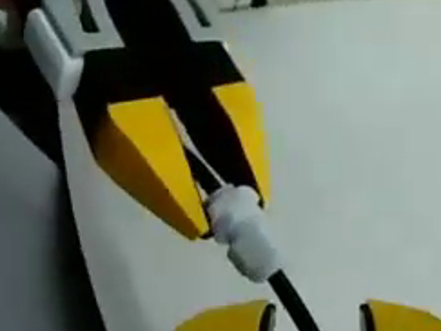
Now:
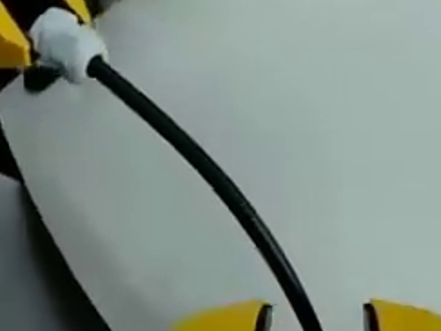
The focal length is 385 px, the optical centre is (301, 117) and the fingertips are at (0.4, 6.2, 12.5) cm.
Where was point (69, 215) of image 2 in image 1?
[102, 237]
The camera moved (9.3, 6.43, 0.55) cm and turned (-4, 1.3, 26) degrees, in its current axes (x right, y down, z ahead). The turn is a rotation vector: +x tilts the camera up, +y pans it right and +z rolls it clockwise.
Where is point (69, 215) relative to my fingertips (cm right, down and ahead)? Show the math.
In image 1: (102, 237)
Lens distortion: too large to triangulate
Depth ~ 27.5 cm
Right of the camera ~ -19.6 cm
Down from the camera ~ 8.3 cm
Offset = (right, down, depth) - fingertips = (-19.6, 8.3, 27.5) - (0.4, 6.2, 12.5) = (-20.0, 2.1, 15.0) cm
Between the fingers? no
